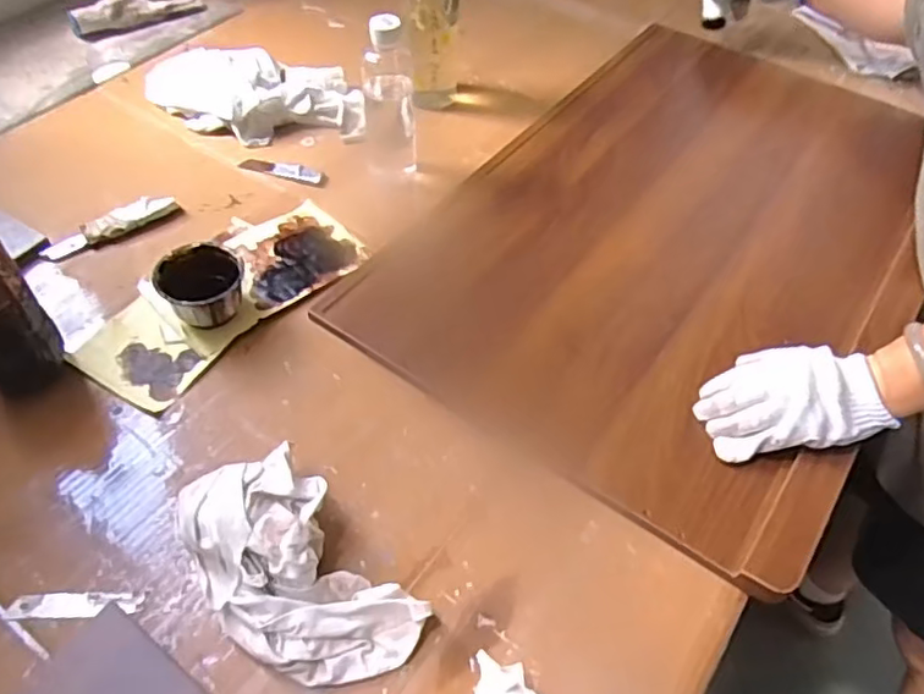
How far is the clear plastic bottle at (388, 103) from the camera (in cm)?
81.5
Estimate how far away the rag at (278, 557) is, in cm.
53.6
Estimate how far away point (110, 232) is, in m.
0.781
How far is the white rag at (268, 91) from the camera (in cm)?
94.7
